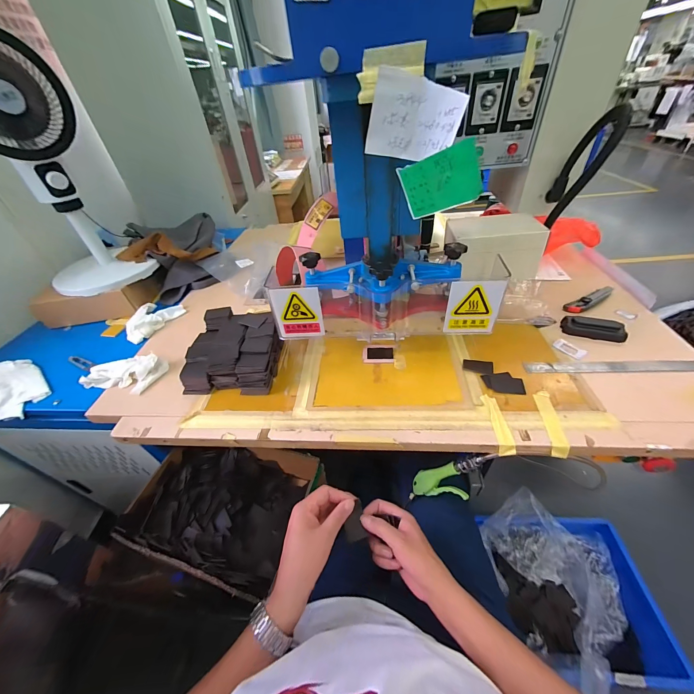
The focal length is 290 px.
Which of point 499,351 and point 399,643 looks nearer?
point 399,643

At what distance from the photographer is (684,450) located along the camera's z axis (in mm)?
434

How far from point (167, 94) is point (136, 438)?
126.8cm

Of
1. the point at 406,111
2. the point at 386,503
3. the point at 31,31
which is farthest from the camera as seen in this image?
the point at 31,31

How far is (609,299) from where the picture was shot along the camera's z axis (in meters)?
0.695

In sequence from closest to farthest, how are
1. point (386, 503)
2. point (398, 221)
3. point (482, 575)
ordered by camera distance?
point (398, 221) → point (386, 503) → point (482, 575)

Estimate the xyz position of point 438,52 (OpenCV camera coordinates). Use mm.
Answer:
(89, -286, 283)

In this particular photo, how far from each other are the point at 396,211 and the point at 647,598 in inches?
45.74

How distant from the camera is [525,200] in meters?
0.603

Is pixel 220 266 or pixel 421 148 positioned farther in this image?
pixel 220 266

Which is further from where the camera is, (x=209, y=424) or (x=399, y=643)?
(x=209, y=424)

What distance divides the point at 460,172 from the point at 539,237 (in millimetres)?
274

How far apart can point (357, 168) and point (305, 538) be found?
1.670 feet

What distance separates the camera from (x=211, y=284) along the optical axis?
91.3cm

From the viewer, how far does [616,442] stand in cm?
44.8

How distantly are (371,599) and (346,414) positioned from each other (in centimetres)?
28.7

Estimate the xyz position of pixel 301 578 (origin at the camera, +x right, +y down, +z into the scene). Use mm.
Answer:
(-59, 304, 382)

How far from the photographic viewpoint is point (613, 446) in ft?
1.458

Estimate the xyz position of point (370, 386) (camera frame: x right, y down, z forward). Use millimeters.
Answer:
(46, 76, 562)

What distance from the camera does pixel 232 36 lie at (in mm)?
1480

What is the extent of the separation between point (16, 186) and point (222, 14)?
1260mm

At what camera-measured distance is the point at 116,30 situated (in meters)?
0.952

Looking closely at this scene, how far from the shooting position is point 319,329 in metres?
0.519
